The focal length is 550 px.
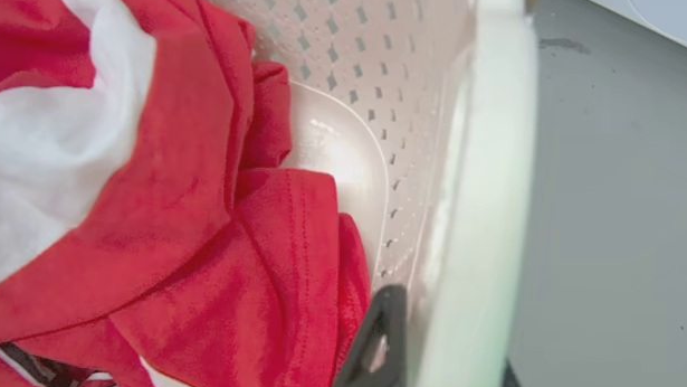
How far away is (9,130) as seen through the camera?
0.186m

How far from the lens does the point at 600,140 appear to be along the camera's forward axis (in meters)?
0.433

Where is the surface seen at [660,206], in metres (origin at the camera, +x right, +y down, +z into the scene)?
(0.254, 0.008, 0.420)

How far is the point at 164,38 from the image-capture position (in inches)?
7.99

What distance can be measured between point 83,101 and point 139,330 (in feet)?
0.256

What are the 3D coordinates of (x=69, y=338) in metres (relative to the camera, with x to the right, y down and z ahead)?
(-0.097, 0.052, 0.202)

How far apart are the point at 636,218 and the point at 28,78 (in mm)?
405

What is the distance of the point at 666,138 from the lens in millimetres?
433

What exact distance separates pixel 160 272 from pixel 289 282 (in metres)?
0.047

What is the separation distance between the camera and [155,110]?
0.195m

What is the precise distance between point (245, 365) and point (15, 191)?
0.094 meters

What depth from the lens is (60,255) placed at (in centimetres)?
19.5

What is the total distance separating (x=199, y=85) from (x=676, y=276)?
0.381 metres

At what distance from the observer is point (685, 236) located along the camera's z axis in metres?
0.411

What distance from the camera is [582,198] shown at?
42.4cm

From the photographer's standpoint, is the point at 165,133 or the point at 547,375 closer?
the point at 165,133

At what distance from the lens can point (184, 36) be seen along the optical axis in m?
0.210

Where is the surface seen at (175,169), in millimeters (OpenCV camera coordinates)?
(-57, -7, 199)

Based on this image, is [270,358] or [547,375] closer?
[270,358]

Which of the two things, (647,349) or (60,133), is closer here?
(60,133)
